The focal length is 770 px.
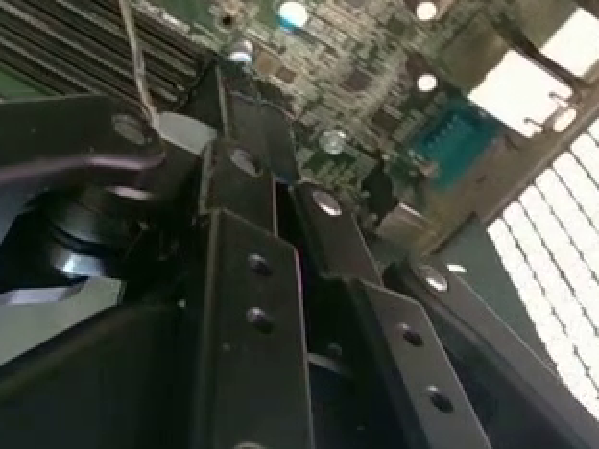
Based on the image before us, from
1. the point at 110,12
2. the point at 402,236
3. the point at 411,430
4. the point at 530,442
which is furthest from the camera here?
the point at 402,236

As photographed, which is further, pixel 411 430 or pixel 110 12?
pixel 110 12

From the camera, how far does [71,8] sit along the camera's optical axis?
20.5 cm

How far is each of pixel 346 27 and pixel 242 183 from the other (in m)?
0.117

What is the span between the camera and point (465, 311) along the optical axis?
11.8 cm

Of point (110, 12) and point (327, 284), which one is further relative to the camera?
point (110, 12)

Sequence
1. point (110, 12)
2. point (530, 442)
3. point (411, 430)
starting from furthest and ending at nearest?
point (110, 12), point (530, 442), point (411, 430)

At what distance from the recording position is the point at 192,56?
0.215m

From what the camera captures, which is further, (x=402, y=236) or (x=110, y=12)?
(x=402, y=236)

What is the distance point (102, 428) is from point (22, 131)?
4.2 centimetres

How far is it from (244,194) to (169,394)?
0.042 meters

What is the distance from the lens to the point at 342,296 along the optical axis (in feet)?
0.336

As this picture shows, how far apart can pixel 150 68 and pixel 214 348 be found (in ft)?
0.515

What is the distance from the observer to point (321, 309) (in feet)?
0.346

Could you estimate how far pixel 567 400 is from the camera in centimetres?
11.0

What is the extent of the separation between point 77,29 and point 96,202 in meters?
0.123

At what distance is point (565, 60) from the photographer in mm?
201

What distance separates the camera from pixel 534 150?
0.215 metres

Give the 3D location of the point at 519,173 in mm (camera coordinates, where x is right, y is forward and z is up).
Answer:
(59, 216, 14)

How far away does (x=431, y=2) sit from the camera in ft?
0.677

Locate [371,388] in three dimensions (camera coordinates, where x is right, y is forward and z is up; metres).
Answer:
(0.008, 0.088, -0.018)

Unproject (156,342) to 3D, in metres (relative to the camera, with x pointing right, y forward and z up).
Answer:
(-0.016, 0.083, -0.013)

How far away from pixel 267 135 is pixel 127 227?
0.137 feet
